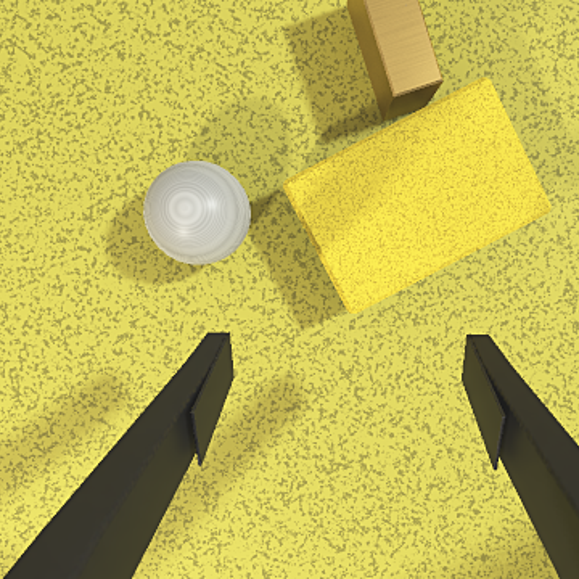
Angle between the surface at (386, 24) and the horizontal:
0 degrees
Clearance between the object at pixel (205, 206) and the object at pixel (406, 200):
16 mm
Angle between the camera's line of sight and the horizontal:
85 degrees
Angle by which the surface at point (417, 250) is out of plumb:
90 degrees
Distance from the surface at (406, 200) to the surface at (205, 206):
80 mm
